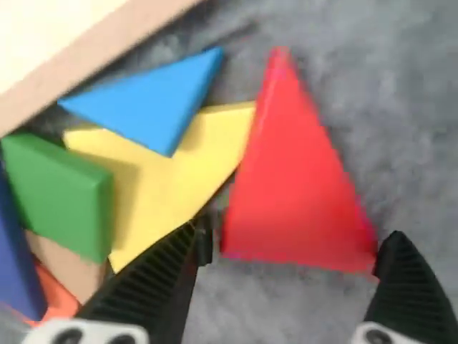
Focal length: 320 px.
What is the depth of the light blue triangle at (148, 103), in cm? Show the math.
Physical size: about 2.3 cm
Edge pixels: (139, 73), (164, 155)
Size in pixels = sqrt((164 - 139)^2 + (155 - 73)^2) = 86 px
Distance from the camera = focal length * physical size / size in pixels = 320 * 2.3 / 86 = 8.6 cm
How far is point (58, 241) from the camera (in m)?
0.110
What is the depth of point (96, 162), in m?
0.104
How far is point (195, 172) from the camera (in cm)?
10.6
